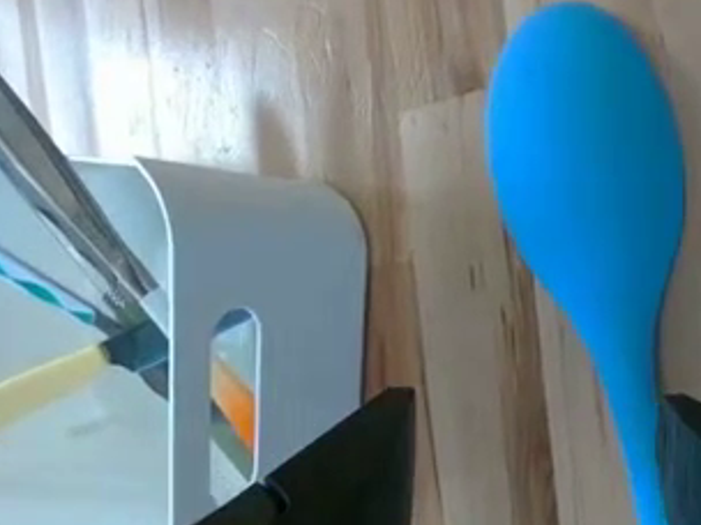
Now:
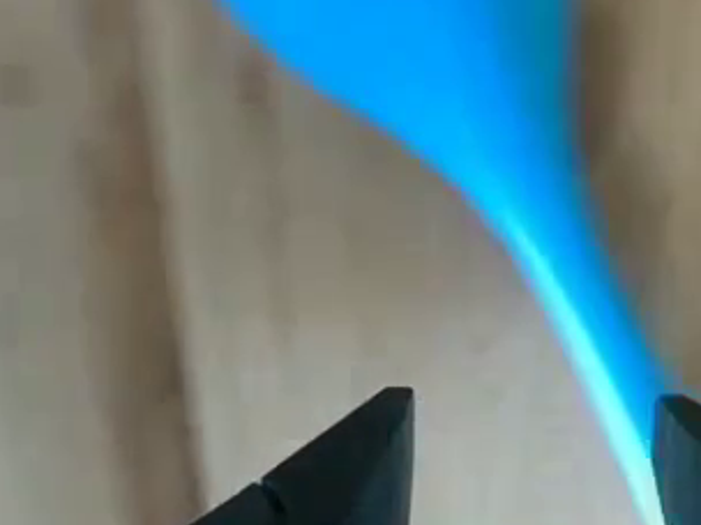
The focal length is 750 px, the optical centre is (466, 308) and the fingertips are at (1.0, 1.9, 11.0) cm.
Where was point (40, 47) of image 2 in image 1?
[484, 254]
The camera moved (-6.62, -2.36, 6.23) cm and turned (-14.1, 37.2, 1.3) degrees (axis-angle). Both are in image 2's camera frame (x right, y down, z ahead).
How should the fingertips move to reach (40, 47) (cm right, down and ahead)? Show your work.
Match in image 1: (484, 254)
Lens distortion: small
Without the rotation = (484, 254) rotated by (14.1, -37.2, -1.3) degrees = (-100, 22)
Parallax in x = -100 - 40 = -140 px
Pixels from centre = -100 - 466 = -566 px
Depth = (focal length × move right - pixels from centre × move ahead) / parallax = (750 × (-6.62) - (-566) × 6.23) / (-140) = (-4965 - (-3526.18)) / (-140) = -1438.82 / (-140) = 10.3 cm
Right of the camera = (x - centre x) × depth / focal length = (40 - 466) × 10.3 / 750 = -5.9 cm
Down from the camera = (y - centre y) × depth / focal length = (47 - 308) × 10.3 / 750 = -3.6 cm
Offset = (right, down, depth) - fingertips = (-5.9, -3.6, 10.3) - (1.0, 1.9, 11.0) = (-6.9, -5.5, -0.7) cm
Between the fingers? no
